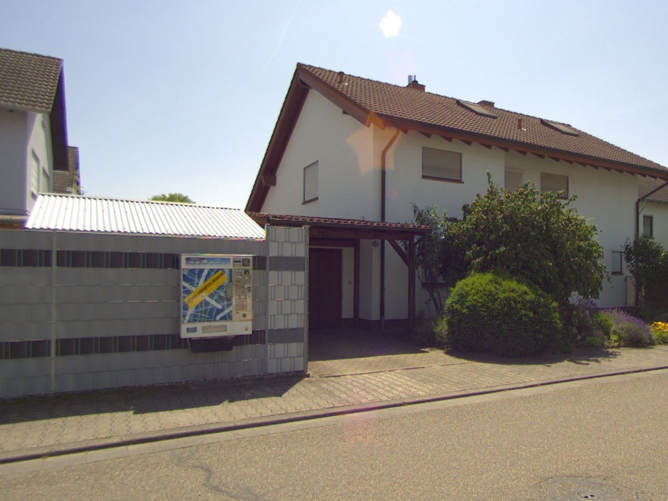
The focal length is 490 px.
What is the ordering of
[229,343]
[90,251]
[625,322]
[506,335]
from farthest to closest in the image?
[625,322] > [506,335] > [229,343] > [90,251]

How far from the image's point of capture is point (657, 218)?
27.3 metres

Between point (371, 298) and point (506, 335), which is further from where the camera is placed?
point (371, 298)

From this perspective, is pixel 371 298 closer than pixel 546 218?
No

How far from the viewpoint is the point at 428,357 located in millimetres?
8489

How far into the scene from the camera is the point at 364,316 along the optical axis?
44.9 ft

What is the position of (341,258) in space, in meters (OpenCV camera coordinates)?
(0.22, 0.22, 14.10)

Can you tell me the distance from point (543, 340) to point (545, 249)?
1.99 meters

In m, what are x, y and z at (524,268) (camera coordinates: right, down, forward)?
(3.85, 0.34, 9.62)

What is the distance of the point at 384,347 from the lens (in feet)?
31.8

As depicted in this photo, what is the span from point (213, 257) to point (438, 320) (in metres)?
5.41

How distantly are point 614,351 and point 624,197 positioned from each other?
41.1ft

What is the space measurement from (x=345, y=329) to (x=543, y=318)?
5.54 metres

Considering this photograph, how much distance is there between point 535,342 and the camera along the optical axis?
28.8 feet

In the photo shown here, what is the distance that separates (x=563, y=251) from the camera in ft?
33.6

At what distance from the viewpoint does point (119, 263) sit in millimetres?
6396

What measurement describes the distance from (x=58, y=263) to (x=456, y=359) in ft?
19.7

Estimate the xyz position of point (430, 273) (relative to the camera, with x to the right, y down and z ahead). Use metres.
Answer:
(2.41, 0.54, 12.09)

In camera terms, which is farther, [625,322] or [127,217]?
[625,322]

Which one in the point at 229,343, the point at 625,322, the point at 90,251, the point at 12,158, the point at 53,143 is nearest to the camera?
the point at 90,251

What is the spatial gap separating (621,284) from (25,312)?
64.5ft

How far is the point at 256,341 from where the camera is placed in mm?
6977

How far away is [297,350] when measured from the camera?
23.9ft
